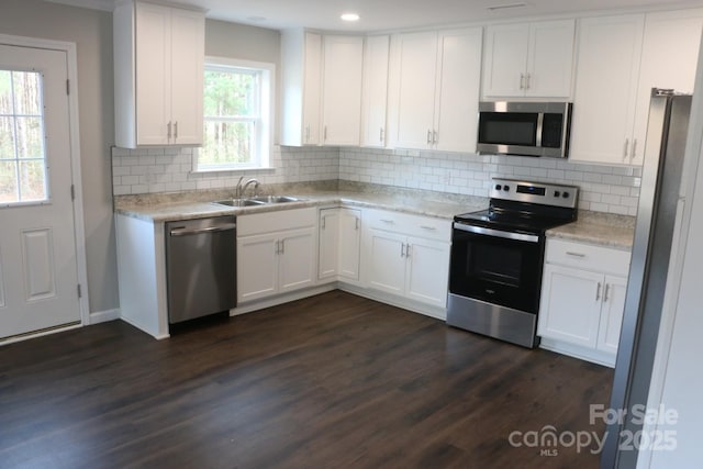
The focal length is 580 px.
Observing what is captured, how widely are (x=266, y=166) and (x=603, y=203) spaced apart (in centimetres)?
297

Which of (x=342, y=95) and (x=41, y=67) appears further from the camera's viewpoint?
(x=342, y=95)

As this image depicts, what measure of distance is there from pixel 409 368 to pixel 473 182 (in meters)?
1.97

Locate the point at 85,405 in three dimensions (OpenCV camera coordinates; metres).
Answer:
(-1.49, 0.96, 3.26)

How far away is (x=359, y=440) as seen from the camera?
299 centimetres

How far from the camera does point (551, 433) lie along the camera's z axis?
3.13 metres

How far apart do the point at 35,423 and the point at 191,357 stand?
1077 millimetres

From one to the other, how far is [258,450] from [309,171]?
3463mm

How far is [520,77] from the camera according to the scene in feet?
14.5

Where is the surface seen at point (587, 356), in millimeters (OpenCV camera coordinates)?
(1664, 861, 4117)

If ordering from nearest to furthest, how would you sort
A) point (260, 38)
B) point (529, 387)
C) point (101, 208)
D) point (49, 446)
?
point (49, 446) < point (529, 387) < point (101, 208) < point (260, 38)

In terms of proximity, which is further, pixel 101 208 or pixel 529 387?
pixel 101 208

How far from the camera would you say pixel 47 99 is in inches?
159

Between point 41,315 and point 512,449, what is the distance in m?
3.37

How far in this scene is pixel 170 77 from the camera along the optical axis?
433 cm

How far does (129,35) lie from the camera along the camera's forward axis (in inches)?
161

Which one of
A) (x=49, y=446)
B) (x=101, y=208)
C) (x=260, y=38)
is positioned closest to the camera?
(x=49, y=446)

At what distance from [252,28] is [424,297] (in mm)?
2797

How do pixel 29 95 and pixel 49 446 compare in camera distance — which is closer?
pixel 49 446

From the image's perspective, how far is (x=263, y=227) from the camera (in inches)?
189

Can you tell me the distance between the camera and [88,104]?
4246 mm

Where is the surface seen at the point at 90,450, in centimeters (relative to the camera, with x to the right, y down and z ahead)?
(-126, 105, 282)

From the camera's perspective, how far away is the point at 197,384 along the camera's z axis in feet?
11.7
